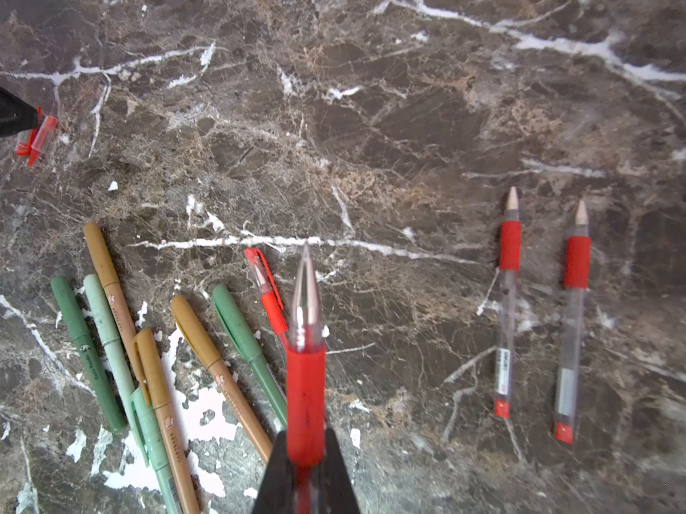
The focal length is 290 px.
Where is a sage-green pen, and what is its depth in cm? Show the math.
Location: (62, 291)
Endpoints: (56, 276), (119, 432)
Size in the image = sqrt((119 - 56)^2 + (432 - 276)^2) = 168 px
Actual size: about 13.8 cm
Distance from the camera = focal length * actual size / size in the image = 290 * 13.8 / 168 = 23.8 cm
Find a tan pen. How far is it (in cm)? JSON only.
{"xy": [194, 333], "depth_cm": 22.1}
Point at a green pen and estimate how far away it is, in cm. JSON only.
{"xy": [237, 329], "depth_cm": 21.3}
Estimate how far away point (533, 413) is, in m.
0.18
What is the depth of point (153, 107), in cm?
27.1
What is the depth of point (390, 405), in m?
0.20
